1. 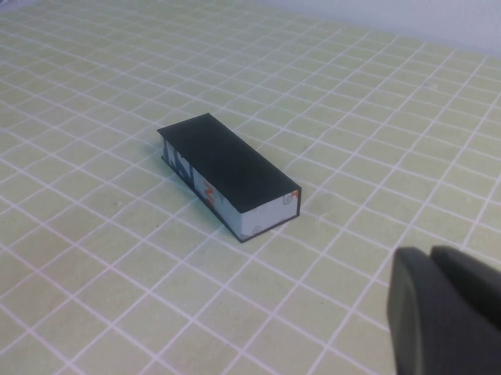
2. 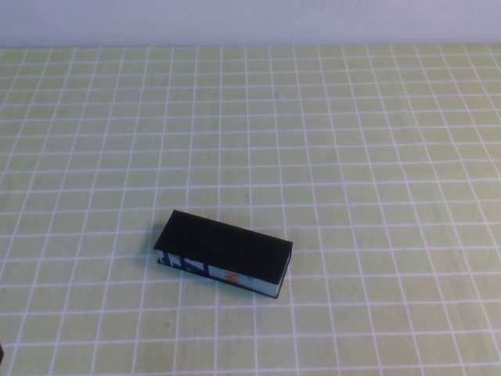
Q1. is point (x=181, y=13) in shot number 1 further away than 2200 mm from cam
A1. No.

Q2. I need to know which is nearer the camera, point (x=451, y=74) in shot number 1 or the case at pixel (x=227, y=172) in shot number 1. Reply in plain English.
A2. The case at pixel (x=227, y=172) in shot number 1 is in front.

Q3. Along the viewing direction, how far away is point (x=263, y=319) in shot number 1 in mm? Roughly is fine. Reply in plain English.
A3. Roughly 362 mm from the viewpoint.

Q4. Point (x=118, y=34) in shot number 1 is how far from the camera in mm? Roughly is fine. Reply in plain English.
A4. I'd say 818 mm.

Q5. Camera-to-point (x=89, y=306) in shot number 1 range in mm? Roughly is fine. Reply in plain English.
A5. Estimated at 374 mm.

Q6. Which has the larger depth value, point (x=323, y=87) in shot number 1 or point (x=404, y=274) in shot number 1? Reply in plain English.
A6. Point (x=323, y=87) in shot number 1 is further.

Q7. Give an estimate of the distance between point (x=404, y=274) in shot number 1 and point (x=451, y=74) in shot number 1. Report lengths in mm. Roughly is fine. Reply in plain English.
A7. 665 mm or so.

